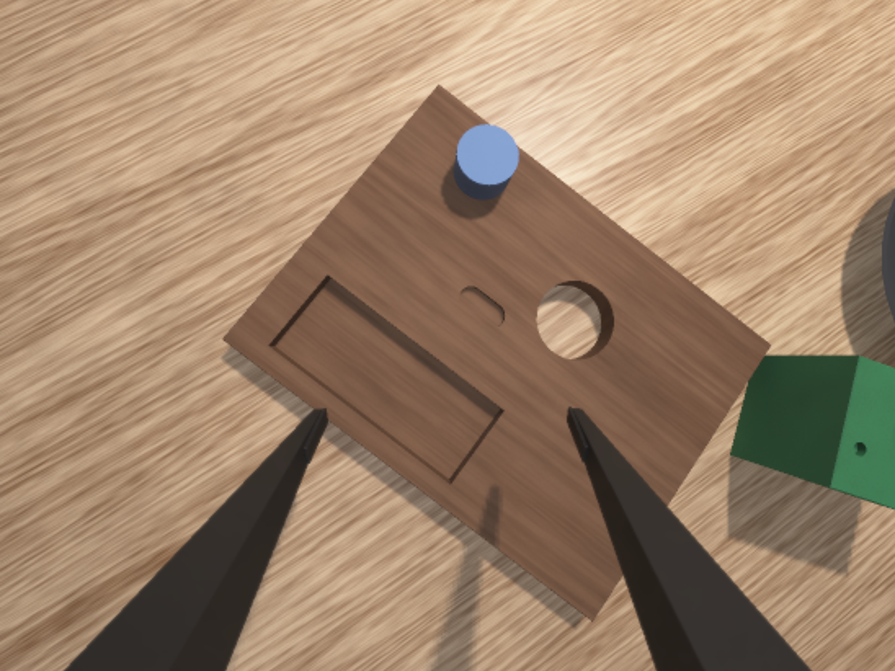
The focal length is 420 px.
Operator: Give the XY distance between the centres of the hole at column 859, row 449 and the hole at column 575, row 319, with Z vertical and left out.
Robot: 116 millimetres
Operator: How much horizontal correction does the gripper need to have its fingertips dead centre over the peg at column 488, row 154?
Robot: 112 millimetres
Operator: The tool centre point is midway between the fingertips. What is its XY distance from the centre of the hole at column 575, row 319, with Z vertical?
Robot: 76 millimetres
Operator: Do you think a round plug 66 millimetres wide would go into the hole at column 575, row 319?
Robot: No
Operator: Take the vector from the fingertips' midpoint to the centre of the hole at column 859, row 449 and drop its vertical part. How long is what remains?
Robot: 170 millimetres
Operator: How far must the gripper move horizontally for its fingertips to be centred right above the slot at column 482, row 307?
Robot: 47 millimetres
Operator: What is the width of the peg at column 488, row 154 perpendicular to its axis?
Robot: 28 millimetres
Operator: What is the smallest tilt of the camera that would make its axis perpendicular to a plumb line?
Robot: 86 degrees
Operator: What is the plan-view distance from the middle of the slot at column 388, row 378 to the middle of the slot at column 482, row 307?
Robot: 56 millimetres
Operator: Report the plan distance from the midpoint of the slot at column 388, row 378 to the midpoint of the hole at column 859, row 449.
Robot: 195 millimetres
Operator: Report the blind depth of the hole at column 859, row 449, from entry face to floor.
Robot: 3 millimetres
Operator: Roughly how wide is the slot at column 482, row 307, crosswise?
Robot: 12 millimetres
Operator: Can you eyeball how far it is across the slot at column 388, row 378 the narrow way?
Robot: 42 millimetres
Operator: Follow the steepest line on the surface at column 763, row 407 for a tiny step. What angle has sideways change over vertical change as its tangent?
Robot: 0 degrees
